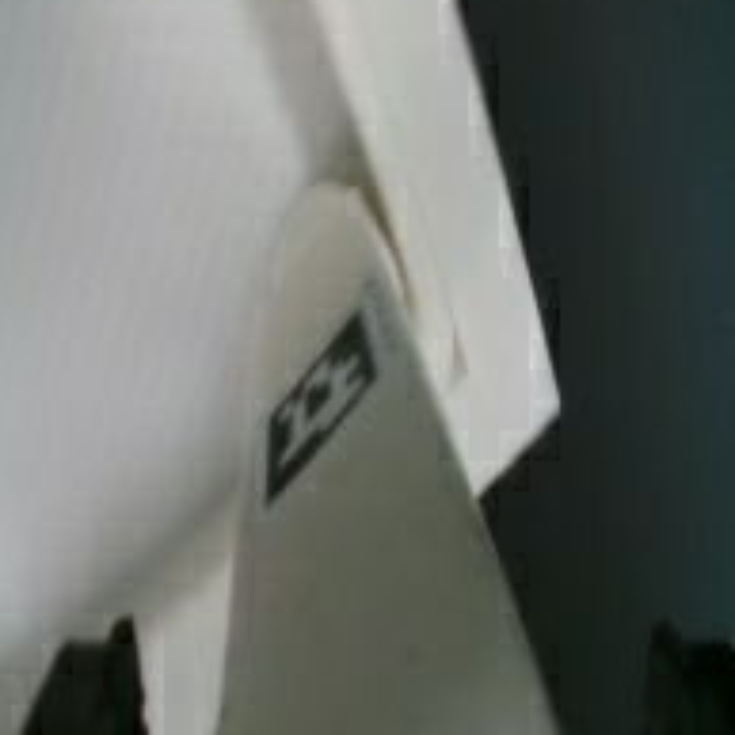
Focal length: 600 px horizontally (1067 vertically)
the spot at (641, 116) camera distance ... 190 millimeters
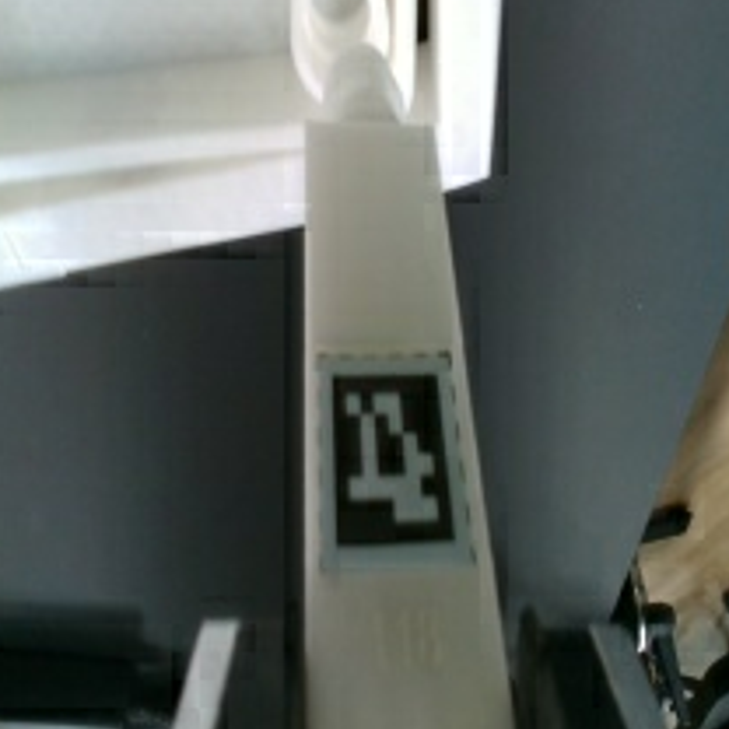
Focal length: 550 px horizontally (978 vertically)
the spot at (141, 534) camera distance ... 381 millimeters
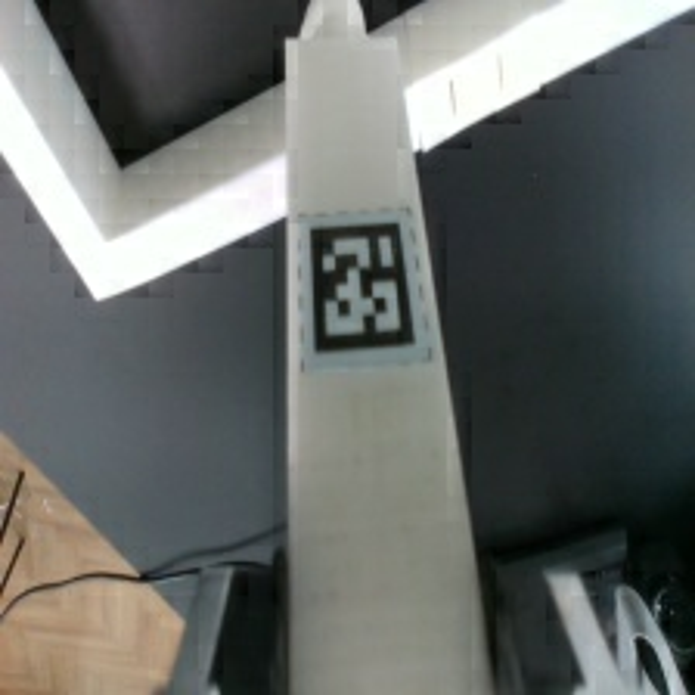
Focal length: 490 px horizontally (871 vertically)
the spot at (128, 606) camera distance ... 2557 millimeters
